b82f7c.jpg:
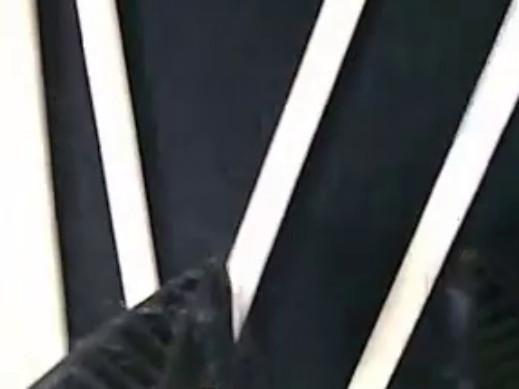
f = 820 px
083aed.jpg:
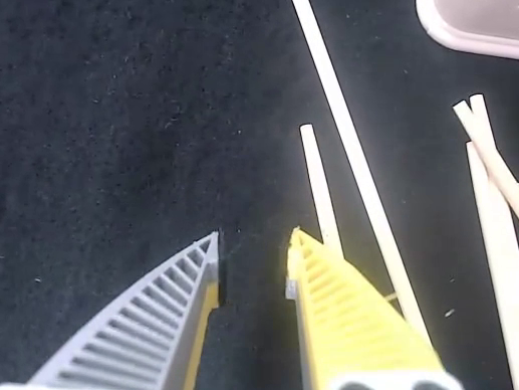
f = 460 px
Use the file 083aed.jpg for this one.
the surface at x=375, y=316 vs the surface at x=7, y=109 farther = surface at x=7, y=109
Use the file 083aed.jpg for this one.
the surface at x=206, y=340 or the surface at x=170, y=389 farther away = surface at x=206, y=340
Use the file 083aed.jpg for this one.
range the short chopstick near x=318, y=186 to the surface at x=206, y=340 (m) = 0.06
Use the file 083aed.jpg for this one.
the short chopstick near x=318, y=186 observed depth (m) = 0.16
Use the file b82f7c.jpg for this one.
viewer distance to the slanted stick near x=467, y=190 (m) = 0.13
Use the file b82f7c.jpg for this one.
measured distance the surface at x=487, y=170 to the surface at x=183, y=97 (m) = 0.05
